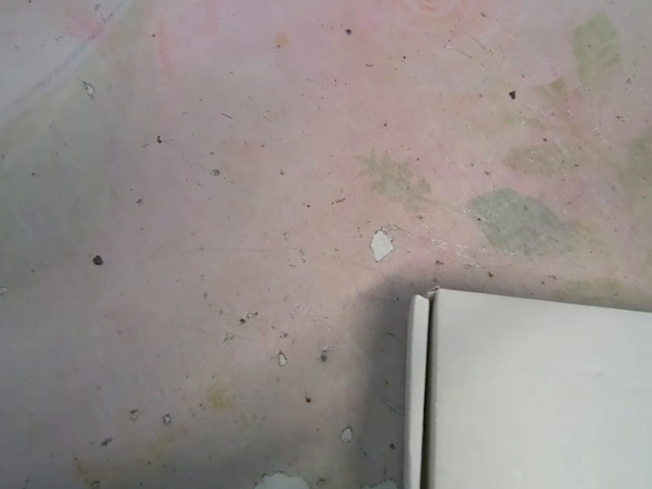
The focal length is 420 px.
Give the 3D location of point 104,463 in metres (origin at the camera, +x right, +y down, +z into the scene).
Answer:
(-0.074, 0.070, 0.145)

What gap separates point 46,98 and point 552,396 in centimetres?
22.8

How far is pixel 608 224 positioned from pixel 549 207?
30 mm

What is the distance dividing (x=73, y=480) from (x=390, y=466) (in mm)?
107

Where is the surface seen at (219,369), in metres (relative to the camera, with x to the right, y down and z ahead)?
(-0.039, 0.044, 0.158)

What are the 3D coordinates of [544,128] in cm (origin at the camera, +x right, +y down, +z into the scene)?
(11.0, -5.3, 20.7)

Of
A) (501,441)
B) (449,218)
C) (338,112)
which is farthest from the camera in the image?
(338,112)

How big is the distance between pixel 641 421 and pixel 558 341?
0.120 ft

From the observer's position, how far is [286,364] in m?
0.159

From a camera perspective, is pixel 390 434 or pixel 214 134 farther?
pixel 214 134

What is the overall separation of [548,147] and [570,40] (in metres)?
0.070

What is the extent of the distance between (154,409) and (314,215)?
0.302 feet

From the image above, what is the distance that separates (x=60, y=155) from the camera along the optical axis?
19.4 cm

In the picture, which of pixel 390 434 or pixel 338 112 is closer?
pixel 390 434

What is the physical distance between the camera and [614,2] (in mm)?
246

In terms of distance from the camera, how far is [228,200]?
0.613 feet

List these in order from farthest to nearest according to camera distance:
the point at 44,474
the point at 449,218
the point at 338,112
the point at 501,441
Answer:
the point at 338,112 > the point at 449,218 > the point at 44,474 > the point at 501,441

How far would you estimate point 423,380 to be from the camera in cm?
12.9

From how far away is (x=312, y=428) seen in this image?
0.149m

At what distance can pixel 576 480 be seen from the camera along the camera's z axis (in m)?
0.114

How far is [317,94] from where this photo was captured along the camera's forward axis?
0.210 metres

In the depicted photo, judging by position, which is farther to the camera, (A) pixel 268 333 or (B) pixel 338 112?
(B) pixel 338 112

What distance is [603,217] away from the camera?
18.8 centimetres
